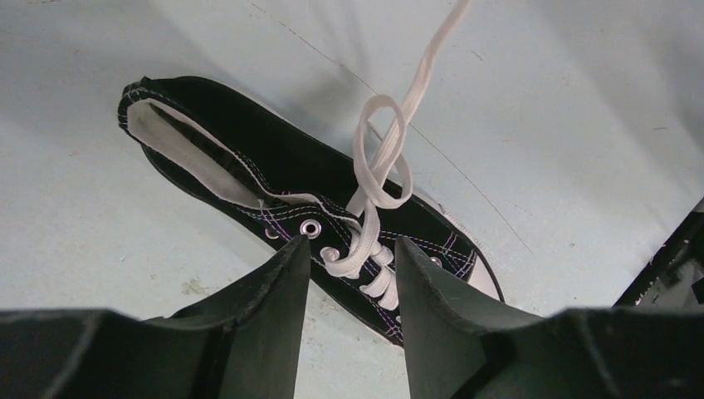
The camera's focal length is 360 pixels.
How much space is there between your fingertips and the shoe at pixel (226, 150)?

7.2 centimetres

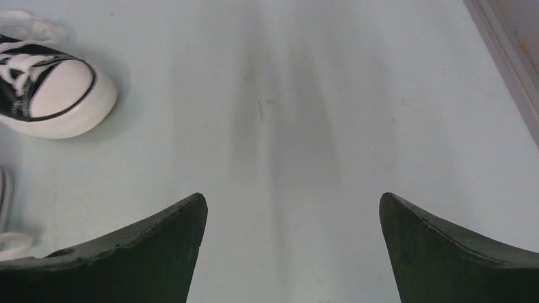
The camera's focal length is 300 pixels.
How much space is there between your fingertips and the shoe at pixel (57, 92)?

26.1 centimetres

